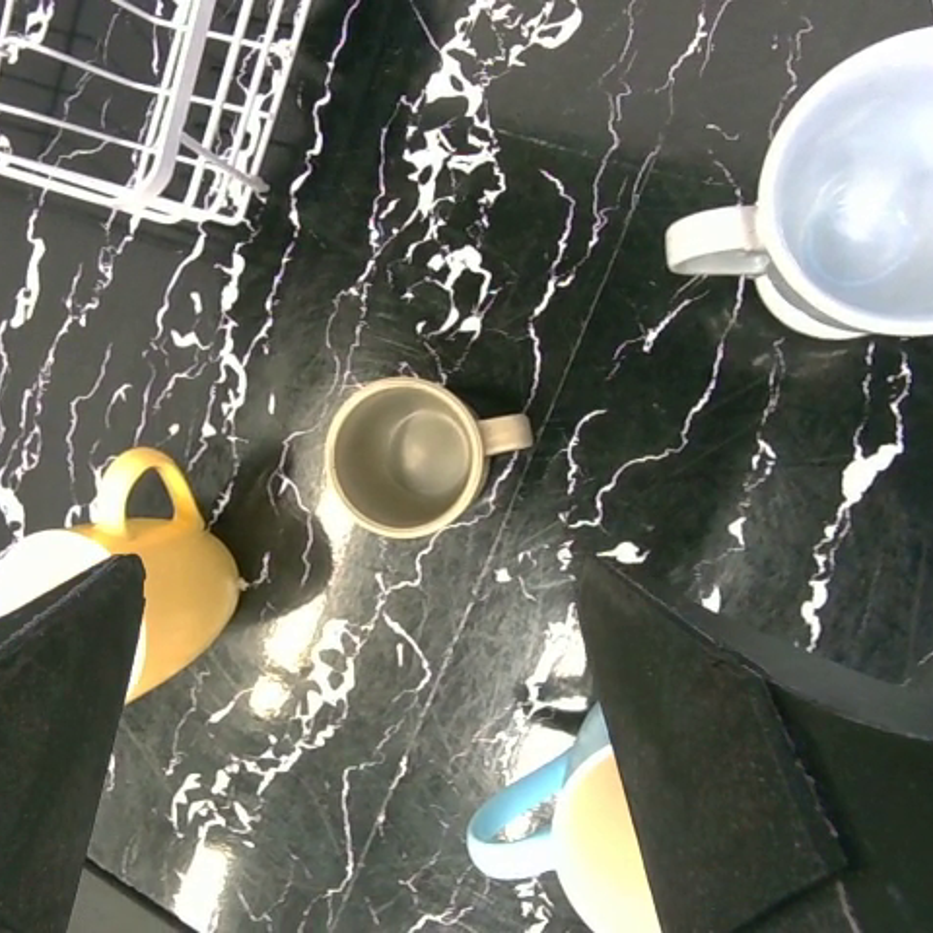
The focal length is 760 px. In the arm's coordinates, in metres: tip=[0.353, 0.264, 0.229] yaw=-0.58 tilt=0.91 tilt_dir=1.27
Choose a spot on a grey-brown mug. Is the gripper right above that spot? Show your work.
Grey-brown mug: at (405, 453)
Going straight down, the gripper lands at: (520, 514)
Error right in the image ~ -0.055 m
Error up in the image ~ 0.029 m
Image right, in the arm's axes = (cos(yaw), sin(yaw)) = (cos(-0.58), sin(-0.58)) = (0.836, -0.548)
Image up, in the arm's axes = (-sin(yaw), cos(yaw)) = (0.548, 0.836)
Move = error right * image right + error up * image up = -0.055 * (0.836, -0.548) + 0.029 * (0.548, 0.836) = (-0.030, 0.054) m
Goal = tip + move = (0.353, 0.264) + (-0.030, 0.054) = (0.323, 0.318) m
Distance to move = sqrt((-0.030)**2 + 0.054**2) = 0.062 m
Lined up (within 0.02 m)? 0.062 >= 0.02, so no
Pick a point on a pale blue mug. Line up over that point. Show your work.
Pale blue mug: at (885, 185)
Going straight down, the gripper lands at: (520, 514)
Error right in the image ~ 0.137 m
Error up in the image ~ 0.122 m
Image right, in the arm's axes = (cos(yaw), sin(yaw)) = (cos(-0.58), sin(-0.58)) = (0.836, -0.548)
Image up, in the arm's axes = (-sin(yaw), cos(yaw)) = (0.548, 0.836)
Move = error right * image right + error up * image up = 0.137 * (0.836, -0.548) + 0.122 * (0.548, 0.836) = (0.181, 0.027) m
Goal = tip + move = (0.353, 0.264) + (0.181, 0.027) = (0.534, 0.291) m
Distance to move = sqrt(0.181**2 + 0.027**2) = 0.183 m
Lined up to begin with (within 0.02 m)? 0.183 >= 0.02, so no
